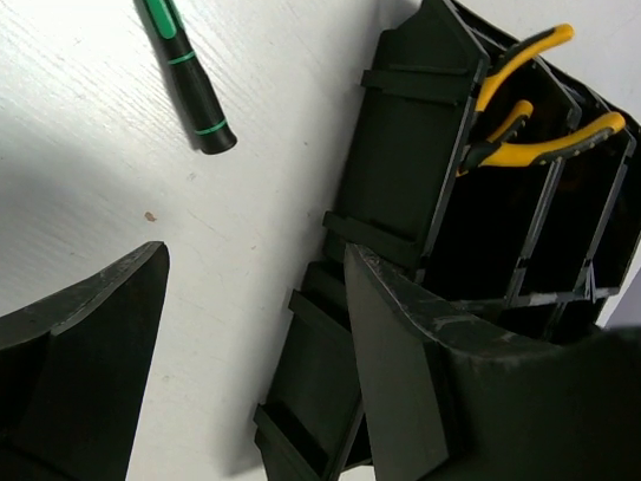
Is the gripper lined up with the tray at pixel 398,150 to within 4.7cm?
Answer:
No
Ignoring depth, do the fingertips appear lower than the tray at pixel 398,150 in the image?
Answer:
Yes
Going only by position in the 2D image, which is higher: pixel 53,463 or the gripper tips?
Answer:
The gripper tips
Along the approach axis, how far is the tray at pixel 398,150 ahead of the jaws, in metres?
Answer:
0.104m
